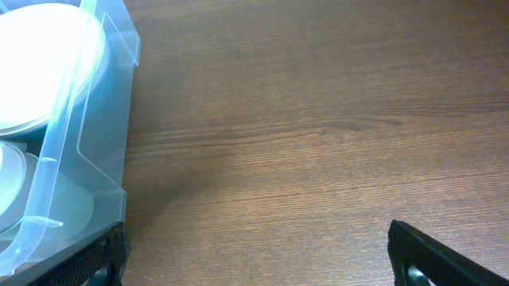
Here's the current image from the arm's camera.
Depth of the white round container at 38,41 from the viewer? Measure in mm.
375
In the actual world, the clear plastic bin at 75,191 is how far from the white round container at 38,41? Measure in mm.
281
